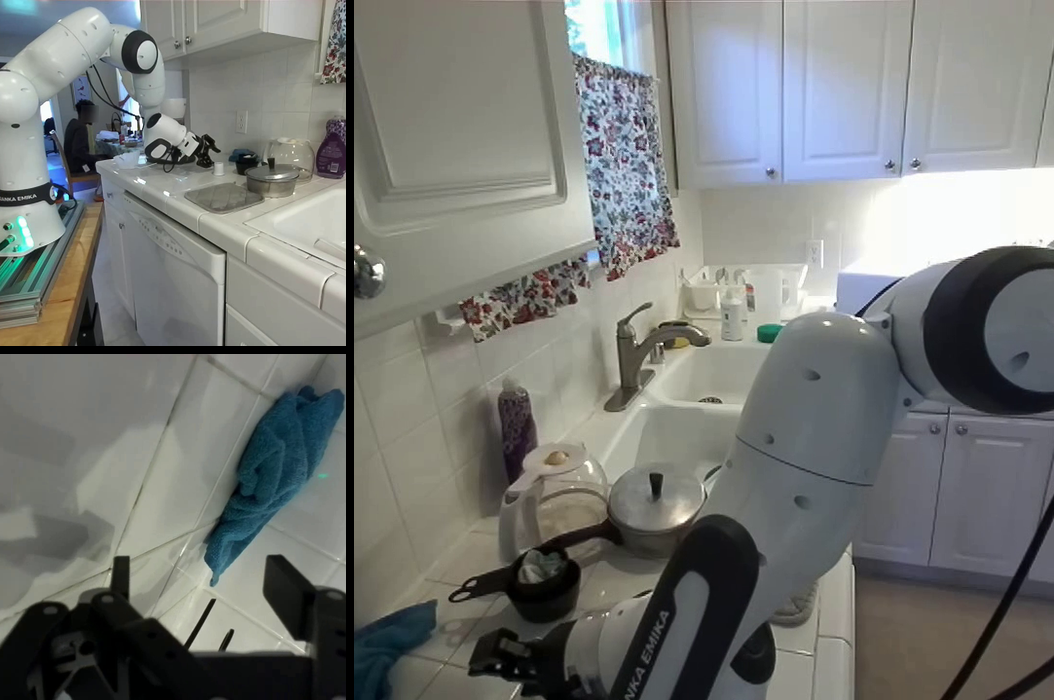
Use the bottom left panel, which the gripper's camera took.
viewer distance to the crumpled blue terry towel at (273, 464) (centimetres)	27
length (the crumpled blue terry towel at (273, 464)) (centimetres)	19
